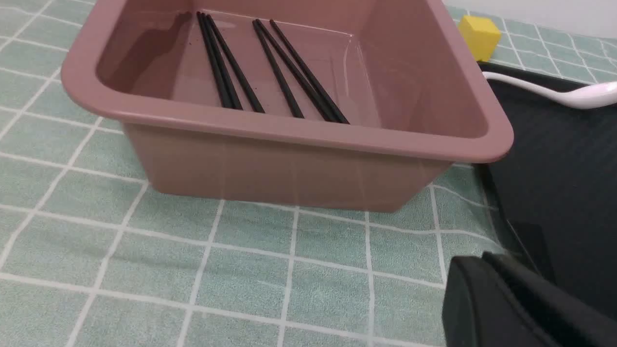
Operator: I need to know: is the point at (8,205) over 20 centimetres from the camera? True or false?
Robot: true
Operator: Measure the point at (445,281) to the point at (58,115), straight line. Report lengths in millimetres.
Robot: 277 millimetres
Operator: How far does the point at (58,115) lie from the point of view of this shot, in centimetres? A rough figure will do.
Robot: 30 centimetres
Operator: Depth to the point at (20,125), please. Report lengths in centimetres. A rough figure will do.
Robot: 29 centimetres
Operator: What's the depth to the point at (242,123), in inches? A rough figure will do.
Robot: 8 inches
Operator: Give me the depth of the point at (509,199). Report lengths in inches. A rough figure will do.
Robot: 13 inches
